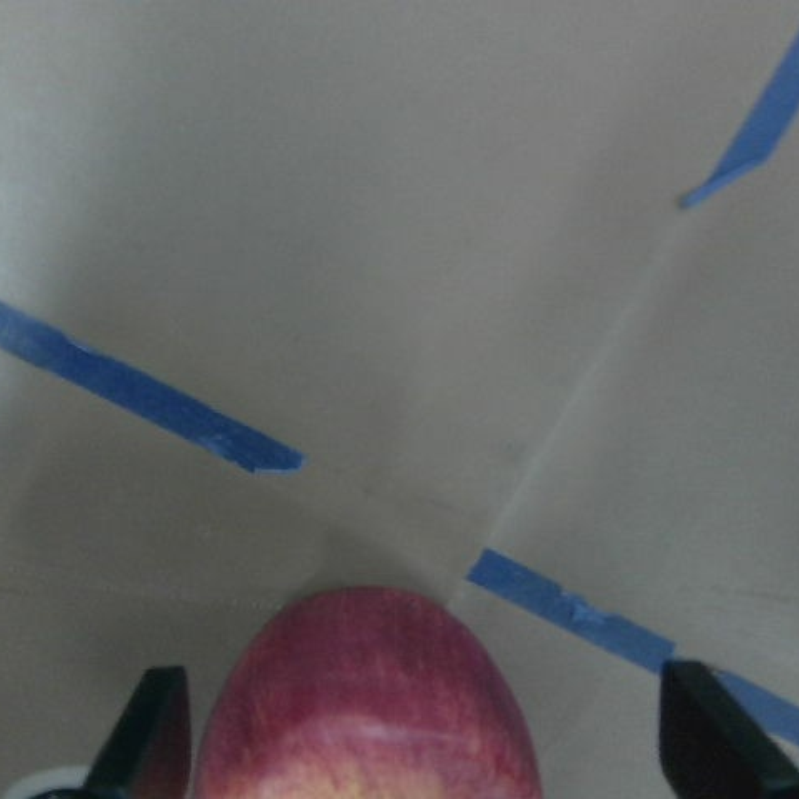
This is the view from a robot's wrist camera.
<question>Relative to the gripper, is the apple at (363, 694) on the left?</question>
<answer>Yes</answer>
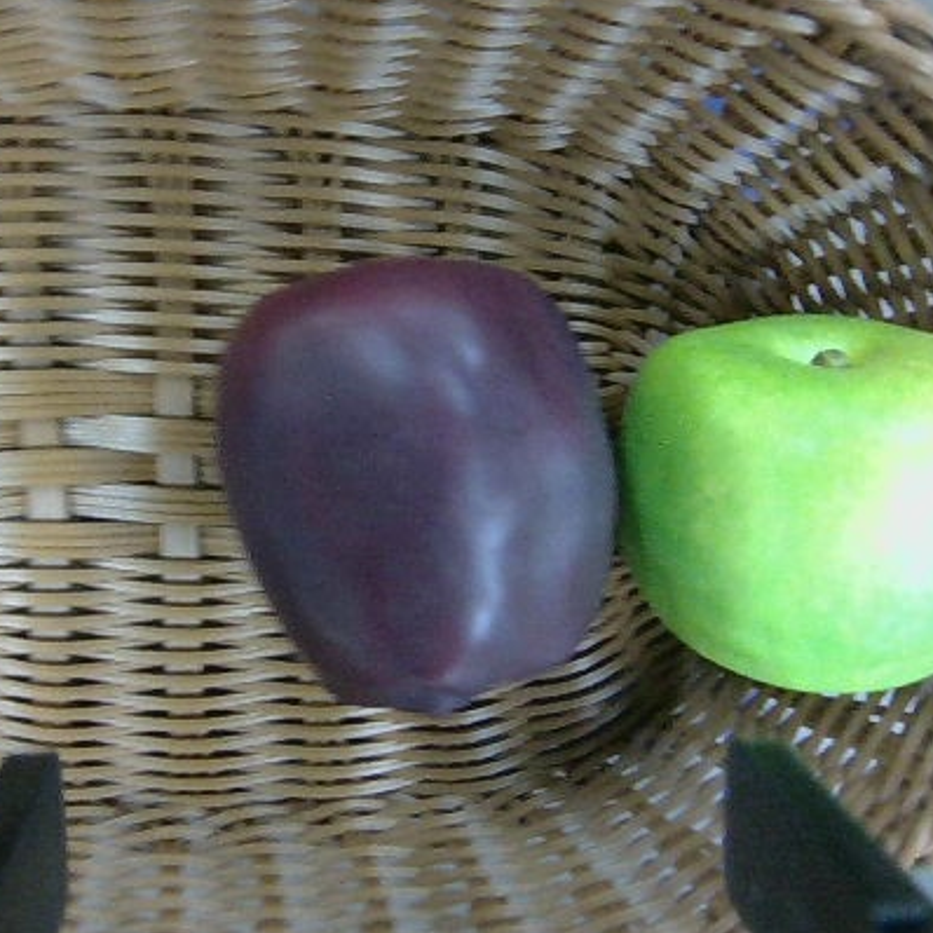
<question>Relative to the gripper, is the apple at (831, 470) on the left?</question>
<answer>No</answer>
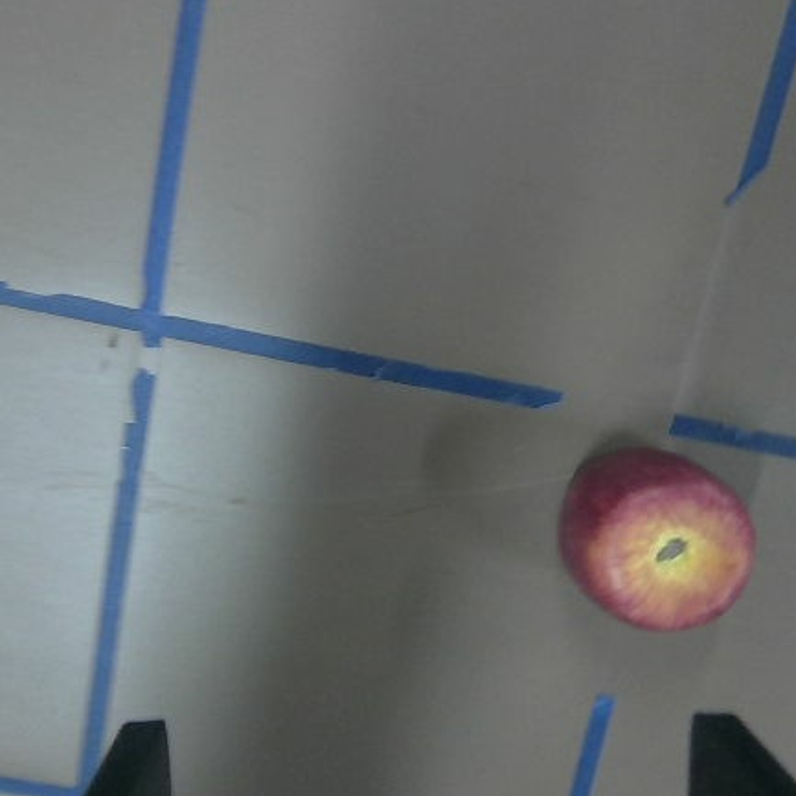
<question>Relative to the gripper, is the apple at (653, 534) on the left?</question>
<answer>No</answer>
